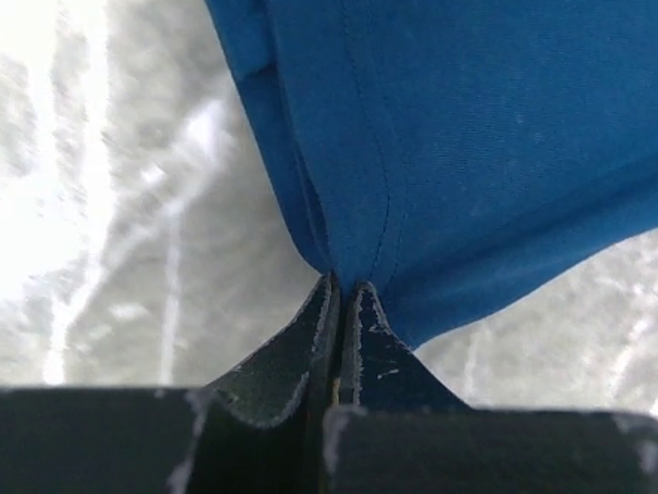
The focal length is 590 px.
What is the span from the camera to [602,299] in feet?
0.705

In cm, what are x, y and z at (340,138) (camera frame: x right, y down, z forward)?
(0.3, -3.0, 16.0)

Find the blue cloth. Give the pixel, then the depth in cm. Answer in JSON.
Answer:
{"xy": [524, 72], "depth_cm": 16.6}

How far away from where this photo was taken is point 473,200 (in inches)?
6.87

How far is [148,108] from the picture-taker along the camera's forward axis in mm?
153

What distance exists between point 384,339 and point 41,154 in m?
0.103

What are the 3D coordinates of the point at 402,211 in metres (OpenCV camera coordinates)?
(0.021, -0.010, 0.169)

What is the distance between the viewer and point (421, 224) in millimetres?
172

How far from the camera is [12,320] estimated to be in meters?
0.163

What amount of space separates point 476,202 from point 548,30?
5.4 cm

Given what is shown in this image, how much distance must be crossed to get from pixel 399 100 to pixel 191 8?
5.9 centimetres

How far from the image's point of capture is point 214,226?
168 millimetres

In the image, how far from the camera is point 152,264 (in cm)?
16.7

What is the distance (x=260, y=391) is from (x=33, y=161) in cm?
10.4

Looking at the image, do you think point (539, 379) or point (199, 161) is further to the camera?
point (539, 379)

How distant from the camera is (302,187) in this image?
0.533 feet

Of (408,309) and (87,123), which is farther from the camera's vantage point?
(408,309)

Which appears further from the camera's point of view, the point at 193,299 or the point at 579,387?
the point at 579,387
